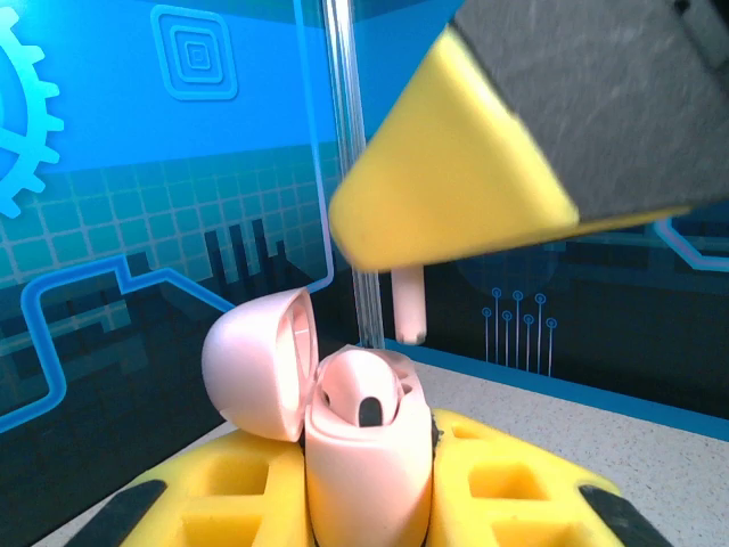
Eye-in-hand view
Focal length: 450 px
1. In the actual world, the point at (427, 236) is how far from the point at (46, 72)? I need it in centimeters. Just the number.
57.9
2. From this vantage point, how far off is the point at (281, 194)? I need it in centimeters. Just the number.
74.5
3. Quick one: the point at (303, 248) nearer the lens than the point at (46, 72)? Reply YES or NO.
NO
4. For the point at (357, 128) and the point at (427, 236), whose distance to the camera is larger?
point at (357, 128)
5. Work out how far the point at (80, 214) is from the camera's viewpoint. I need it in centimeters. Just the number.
51.5
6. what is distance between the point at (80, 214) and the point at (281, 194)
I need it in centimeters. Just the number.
30.8
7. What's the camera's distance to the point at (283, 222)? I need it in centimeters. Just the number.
75.4
